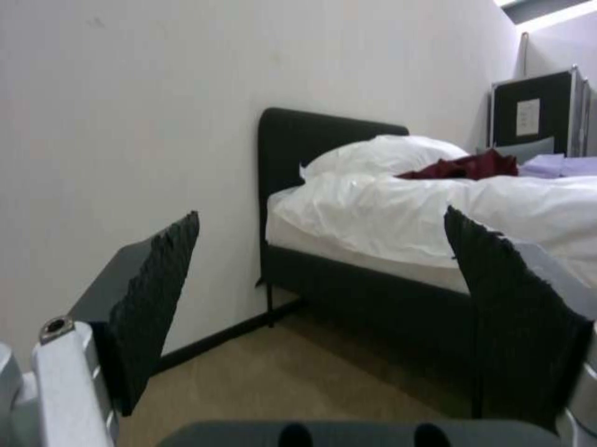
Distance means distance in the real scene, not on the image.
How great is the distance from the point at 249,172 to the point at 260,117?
0.20 metres

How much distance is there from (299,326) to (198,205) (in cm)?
63.7

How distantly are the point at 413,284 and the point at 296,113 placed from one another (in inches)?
35.43

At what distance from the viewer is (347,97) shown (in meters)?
1.85

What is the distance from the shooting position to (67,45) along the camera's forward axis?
949mm

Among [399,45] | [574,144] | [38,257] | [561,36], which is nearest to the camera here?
[38,257]

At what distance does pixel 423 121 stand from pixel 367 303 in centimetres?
186.1

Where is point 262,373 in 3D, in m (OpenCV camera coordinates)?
(-0.139, 0.430, 1.162)

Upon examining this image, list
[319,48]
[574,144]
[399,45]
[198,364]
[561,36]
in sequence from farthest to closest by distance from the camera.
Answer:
[561,36] → [574,144] → [399,45] → [319,48] → [198,364]

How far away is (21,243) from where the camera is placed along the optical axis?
907 mm

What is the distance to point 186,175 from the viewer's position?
1.23m

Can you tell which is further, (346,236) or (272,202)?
(272,202)

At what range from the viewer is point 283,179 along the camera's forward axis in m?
1.51

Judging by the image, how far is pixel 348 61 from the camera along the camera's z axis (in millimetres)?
1834

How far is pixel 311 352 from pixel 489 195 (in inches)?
31.55

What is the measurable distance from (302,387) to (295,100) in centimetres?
104.1

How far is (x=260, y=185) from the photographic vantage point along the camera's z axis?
1.47m

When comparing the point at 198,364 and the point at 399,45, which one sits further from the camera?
the point at 399,45

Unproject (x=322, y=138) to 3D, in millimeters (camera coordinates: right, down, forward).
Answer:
(124, -341, 1626)

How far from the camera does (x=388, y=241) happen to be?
37.54 inches

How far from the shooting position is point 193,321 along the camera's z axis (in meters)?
1.28

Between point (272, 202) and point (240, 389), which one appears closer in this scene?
point (240, 389)

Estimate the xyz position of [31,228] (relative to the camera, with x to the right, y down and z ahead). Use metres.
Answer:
(-0.813, 0.010, 0.920)
